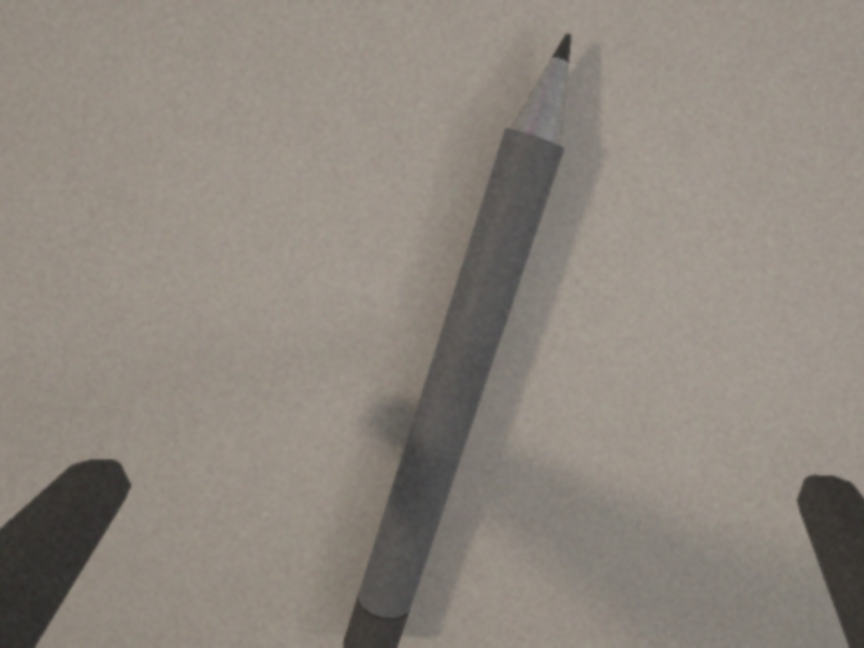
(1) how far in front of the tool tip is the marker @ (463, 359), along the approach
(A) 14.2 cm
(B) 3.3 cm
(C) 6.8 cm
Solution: (B) 3.3 cm
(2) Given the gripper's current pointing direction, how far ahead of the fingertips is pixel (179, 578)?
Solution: 1.6 cm
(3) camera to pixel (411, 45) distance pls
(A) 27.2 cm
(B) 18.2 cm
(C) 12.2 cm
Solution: (C) 12.2 cm
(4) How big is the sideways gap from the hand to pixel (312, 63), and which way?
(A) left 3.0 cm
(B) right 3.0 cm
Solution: (A) left 3.0 cm
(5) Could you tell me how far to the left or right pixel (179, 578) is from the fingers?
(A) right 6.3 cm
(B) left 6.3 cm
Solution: (B) left 6.3 cm
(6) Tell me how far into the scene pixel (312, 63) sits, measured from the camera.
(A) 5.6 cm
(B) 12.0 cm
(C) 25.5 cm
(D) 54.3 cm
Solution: (B) 12.0 cm
